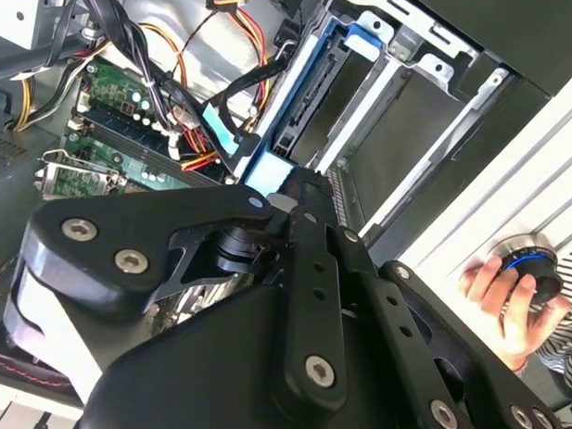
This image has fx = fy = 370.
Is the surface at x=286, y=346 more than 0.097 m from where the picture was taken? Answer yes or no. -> no
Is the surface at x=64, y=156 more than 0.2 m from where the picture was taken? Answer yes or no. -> yes
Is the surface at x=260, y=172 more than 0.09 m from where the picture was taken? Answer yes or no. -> yes
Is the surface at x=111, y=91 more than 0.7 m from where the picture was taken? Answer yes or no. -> no
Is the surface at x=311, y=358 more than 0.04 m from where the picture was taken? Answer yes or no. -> yes
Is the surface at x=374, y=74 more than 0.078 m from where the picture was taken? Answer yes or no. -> yes
